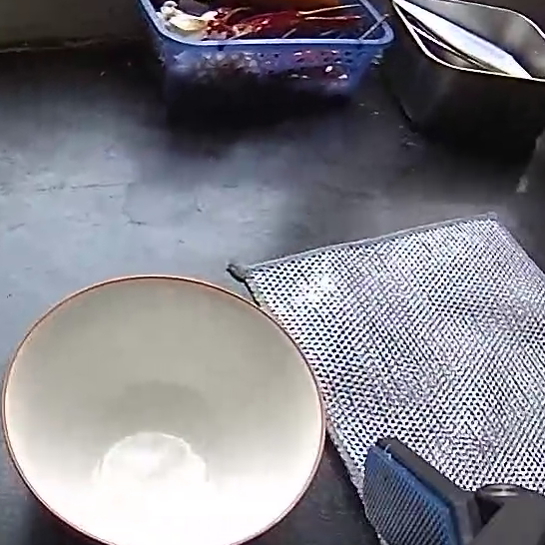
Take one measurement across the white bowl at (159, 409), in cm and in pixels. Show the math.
Real size ~ 11.2 cm
Edge pixels: (2, 416), (321, 416)
Size in the image = 321 - 2 = 319 px
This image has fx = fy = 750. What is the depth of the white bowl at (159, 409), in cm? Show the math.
Distance from the camera = focal length * real size / size in the image = 750 * 11.2 / 319 = 26.3 cm
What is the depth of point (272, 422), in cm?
27.2
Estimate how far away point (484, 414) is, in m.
0.340
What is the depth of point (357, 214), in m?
0.428
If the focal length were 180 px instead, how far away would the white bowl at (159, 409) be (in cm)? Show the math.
Distance from the camera = focal length * real size / size in the image = 180 * 11.2 / 319 = 6.3 cm
